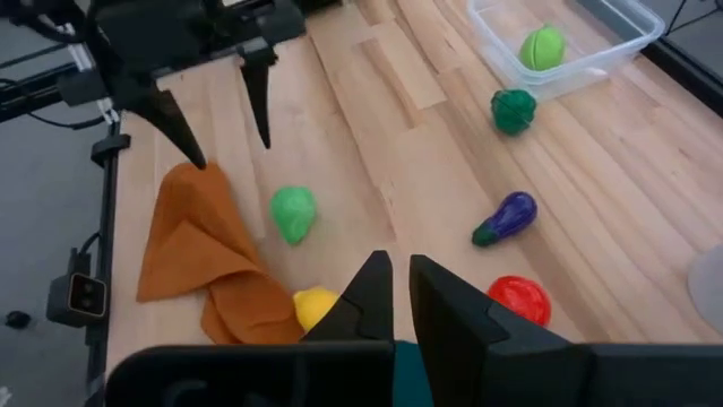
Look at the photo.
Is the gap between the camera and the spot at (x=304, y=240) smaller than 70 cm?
Yes
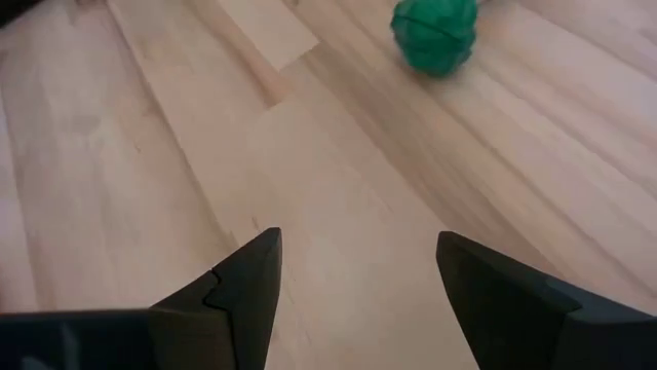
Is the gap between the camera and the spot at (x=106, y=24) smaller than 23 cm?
No
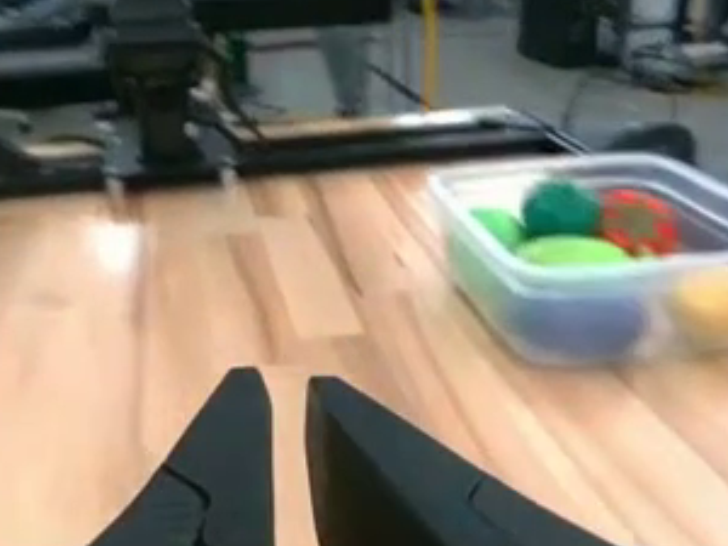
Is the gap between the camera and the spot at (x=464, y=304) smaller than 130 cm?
Yes
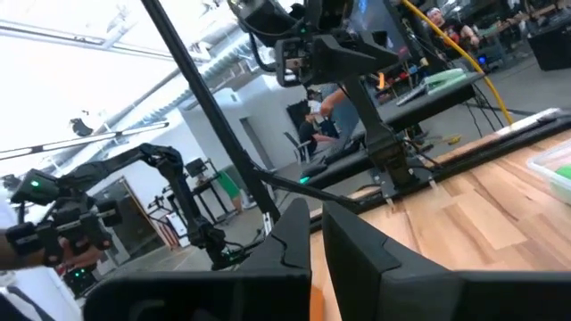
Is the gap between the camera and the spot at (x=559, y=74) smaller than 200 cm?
No
